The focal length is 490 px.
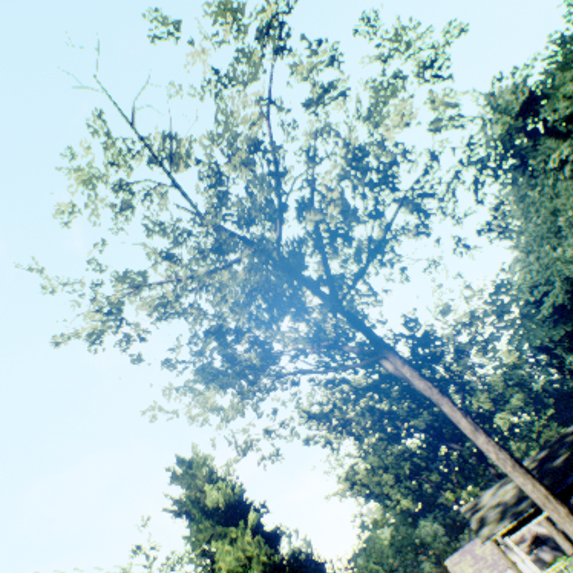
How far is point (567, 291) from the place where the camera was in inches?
1258

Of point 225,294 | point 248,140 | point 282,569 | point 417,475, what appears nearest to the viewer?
point 248,140

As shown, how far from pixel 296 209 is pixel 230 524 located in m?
15.6

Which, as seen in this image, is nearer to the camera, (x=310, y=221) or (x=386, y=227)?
(x=310, y=221)

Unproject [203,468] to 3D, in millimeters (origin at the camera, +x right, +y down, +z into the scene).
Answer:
(-4571, 9856, 25045)

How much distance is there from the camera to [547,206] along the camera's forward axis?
3371 centimetres

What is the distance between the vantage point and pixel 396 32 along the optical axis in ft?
67.5

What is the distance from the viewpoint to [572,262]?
97.4ft

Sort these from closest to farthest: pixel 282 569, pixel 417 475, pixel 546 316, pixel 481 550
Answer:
1. pixel 282 569
2. pixel 546 316
3. pixel 417 475
4. pixel 481 550

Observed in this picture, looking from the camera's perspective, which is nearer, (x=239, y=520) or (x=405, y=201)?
(x=405, y=201)

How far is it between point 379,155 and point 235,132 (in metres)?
5.47

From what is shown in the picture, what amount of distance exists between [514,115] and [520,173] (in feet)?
35.1

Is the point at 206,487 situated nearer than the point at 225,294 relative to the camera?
No

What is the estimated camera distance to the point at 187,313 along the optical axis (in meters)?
21.2

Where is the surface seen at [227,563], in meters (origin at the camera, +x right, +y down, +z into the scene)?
(-2.82, 13.14, 21.46)

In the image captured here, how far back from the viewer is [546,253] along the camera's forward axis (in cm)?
3222

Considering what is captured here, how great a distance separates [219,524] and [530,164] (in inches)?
1262

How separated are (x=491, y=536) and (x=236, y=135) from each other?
64.9 ft

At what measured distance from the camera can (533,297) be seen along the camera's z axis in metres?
33.2

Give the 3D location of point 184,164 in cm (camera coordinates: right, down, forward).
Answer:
(-377, -425, 1814)

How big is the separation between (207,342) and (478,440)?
1064 cm

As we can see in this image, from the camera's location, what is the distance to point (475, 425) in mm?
16740

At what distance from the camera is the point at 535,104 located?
1339 inches
